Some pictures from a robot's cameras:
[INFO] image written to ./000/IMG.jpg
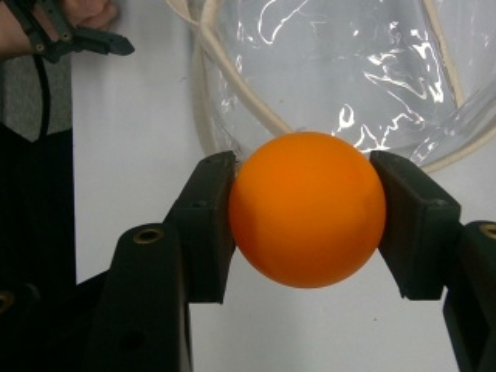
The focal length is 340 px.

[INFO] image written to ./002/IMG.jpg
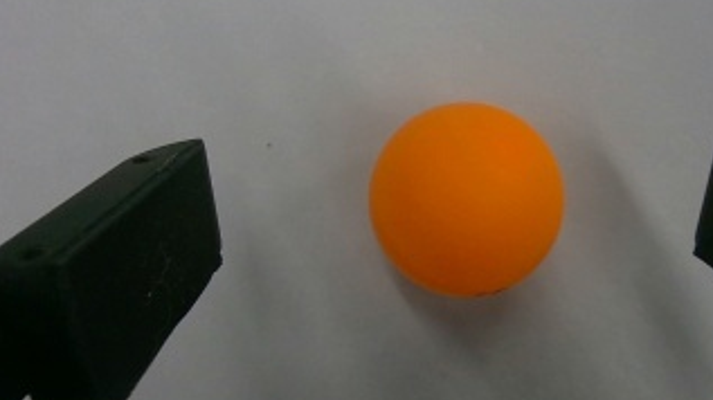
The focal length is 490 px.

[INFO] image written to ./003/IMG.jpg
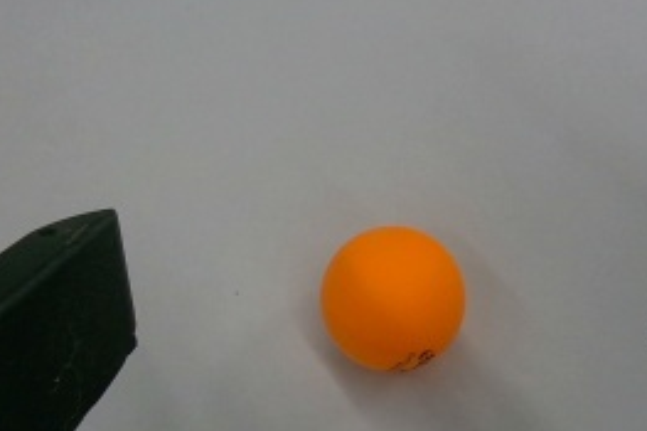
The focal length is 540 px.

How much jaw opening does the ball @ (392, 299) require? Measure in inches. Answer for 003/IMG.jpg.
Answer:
1.5 inches
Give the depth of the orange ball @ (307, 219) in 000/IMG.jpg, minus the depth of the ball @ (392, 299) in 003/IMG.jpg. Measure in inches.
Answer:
-2.0 inches
